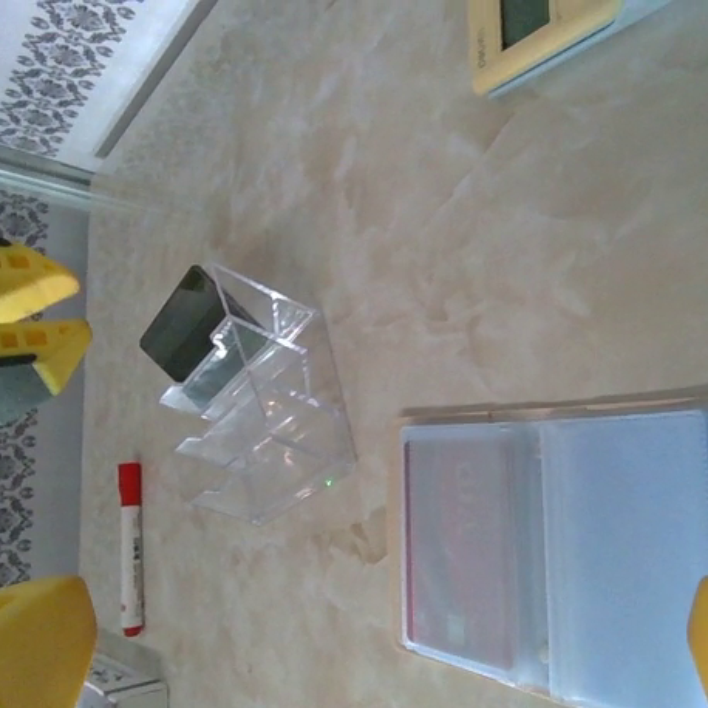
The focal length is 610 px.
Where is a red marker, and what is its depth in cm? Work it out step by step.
Location: (129, 543)
Opposite edges: (129, 463), (133, 636)
Apparent size = √((133 − 129)² + (636 − 463)²) = 173 px
Physical size ≈ 14.5 cm
Distance = focal length × physical size / apparent size = 610 × 14.5 / 173 = 51.1 cm
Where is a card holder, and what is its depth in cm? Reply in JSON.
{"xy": [623, 527], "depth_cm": 19.3}
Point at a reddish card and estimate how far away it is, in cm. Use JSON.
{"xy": [459, 543], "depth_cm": 24.5}
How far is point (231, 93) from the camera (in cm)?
46.2
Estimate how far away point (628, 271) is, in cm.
20.8
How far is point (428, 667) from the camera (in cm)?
26.4
